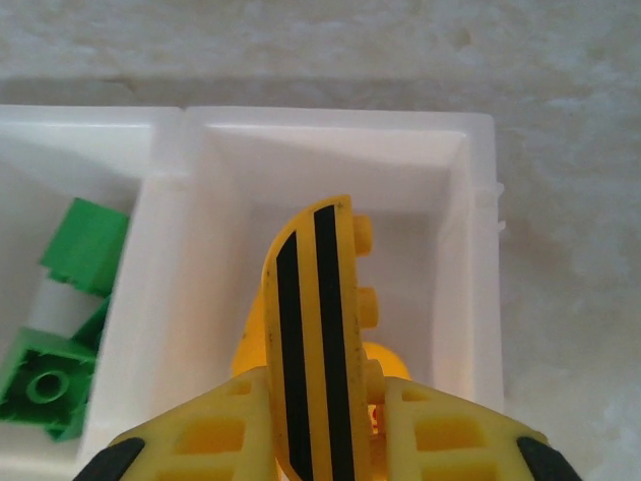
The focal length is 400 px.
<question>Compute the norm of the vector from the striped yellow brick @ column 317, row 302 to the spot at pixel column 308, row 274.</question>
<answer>Looks like 6 mm.</answer>
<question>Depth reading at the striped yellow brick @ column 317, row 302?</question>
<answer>Looks like 80 mm.</answer>
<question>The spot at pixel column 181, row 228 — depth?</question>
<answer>145 mm, roughly.</answer>
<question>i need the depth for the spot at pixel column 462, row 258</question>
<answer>Approximately 142 mm.</answer>
